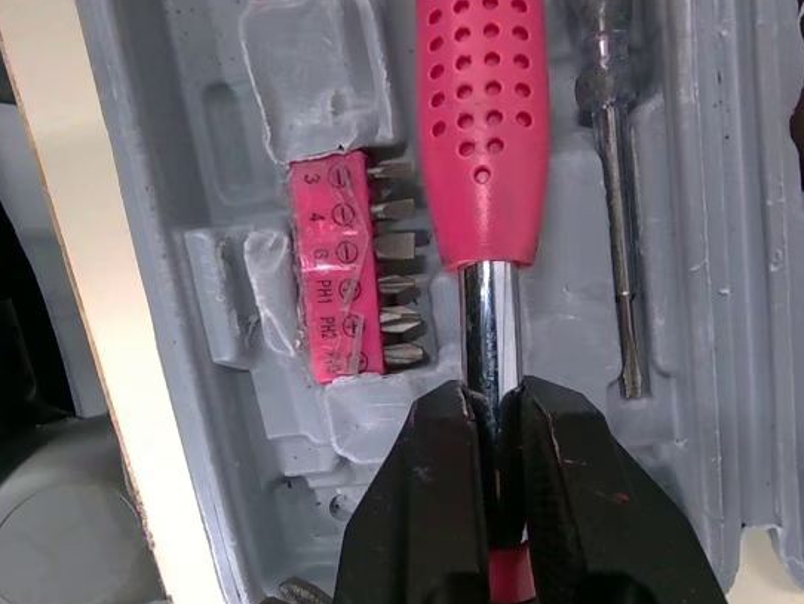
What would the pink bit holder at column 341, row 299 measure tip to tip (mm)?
46

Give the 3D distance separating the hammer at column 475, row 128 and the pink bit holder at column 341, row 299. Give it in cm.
4.8

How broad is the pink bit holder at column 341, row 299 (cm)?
1.7

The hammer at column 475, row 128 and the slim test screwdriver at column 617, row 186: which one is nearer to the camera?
hammer

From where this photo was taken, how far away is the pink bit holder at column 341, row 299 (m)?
0.124

